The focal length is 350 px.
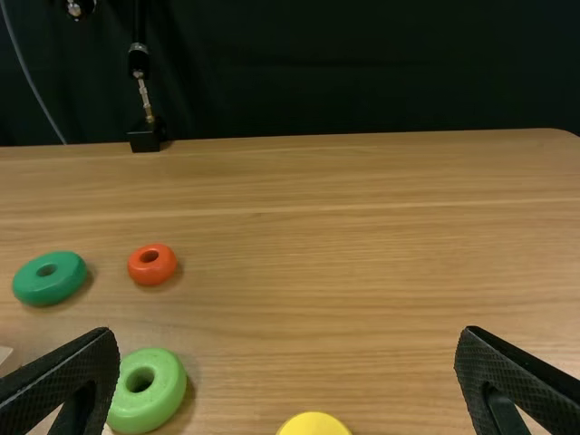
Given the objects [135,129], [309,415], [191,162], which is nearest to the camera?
[309,415]

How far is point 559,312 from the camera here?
27.7 cm

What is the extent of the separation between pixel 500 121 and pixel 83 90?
0.789 metres

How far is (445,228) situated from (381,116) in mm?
361

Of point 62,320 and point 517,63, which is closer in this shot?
point 62,320

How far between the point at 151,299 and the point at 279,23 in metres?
0.506

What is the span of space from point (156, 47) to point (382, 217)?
508 millimetres

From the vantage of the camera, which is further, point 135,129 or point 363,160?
point 135,129

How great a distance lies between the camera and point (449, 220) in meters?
0.385

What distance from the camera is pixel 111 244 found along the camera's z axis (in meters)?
0.375

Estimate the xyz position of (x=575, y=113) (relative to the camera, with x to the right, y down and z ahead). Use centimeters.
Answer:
(54.1, -19.7, 64.7)

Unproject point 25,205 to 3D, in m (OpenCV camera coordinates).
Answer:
(-0.336, -0.018, 0.452)

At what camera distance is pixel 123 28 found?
596mm

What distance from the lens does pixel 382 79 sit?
63.3 cm

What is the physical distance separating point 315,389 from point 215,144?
0.447 m

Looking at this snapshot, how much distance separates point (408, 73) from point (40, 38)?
2.136 ft

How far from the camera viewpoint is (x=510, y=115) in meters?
0.654

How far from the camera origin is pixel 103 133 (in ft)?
2.297

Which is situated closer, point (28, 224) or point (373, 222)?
point (373, 222)

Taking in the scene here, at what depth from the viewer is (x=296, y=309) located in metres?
0.291

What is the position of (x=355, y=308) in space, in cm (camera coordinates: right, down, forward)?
(5.9, 7.4, 28.9)

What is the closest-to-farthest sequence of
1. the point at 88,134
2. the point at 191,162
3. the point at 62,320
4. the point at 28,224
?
1. the point at 62,320
2. the point at 28,224
3. the point at 191,162
4. the point at 88,134

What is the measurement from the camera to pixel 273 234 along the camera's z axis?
377 mm
